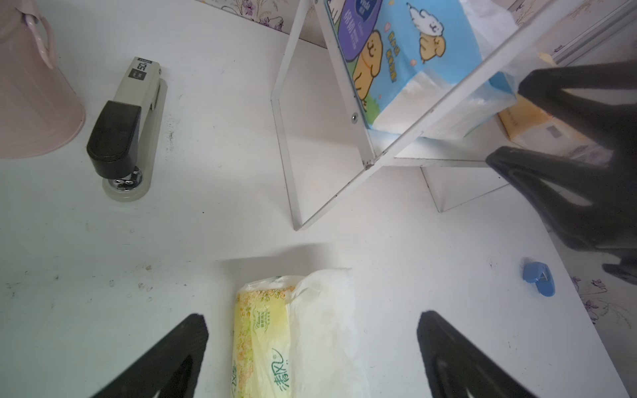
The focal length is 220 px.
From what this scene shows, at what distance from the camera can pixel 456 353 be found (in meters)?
0.072

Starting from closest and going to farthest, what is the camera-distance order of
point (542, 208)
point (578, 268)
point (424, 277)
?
point (542, 208), point (424, 277), point (578, 268)

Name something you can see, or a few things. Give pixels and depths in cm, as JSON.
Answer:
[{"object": "yellow pack", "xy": [265, 327], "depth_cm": 19.4}, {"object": "desk", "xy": [206, 224], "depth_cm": 24.3}]

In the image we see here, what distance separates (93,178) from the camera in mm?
218

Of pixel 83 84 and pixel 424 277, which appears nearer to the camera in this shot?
pixel 83 84

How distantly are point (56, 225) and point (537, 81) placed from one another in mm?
368

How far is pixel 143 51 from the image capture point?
0.962 feet

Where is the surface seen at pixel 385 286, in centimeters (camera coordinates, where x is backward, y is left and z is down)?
(-30.4, -9.7, 11.4)

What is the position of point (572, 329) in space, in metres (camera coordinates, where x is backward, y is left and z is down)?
(-0.440, -0.508, 0.245)

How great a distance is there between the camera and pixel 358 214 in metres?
0.333

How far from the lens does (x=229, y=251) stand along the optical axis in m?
0.242

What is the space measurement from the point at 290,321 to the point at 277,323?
0.012m

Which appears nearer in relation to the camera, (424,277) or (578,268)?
(424,277)

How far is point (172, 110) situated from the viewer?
0.277 metres

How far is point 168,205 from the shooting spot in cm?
23.5

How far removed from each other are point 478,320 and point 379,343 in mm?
196

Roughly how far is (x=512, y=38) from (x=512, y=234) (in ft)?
1.802

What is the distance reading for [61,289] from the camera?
181mm
